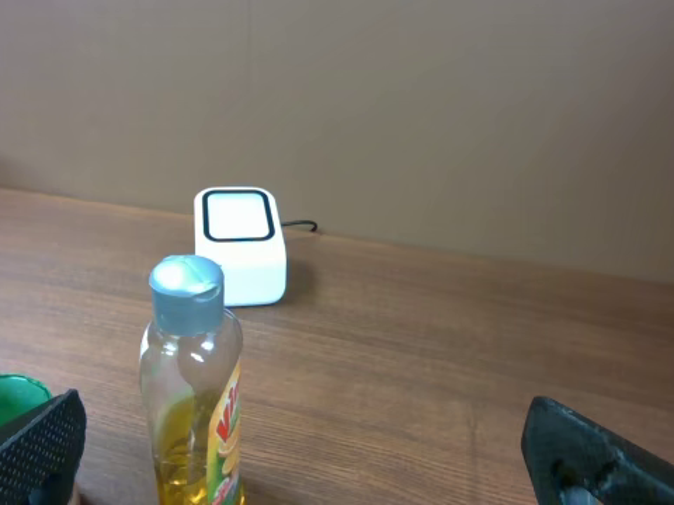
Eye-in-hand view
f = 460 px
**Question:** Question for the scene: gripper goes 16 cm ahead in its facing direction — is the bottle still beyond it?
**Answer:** no

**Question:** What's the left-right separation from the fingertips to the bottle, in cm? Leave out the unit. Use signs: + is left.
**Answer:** 4.9

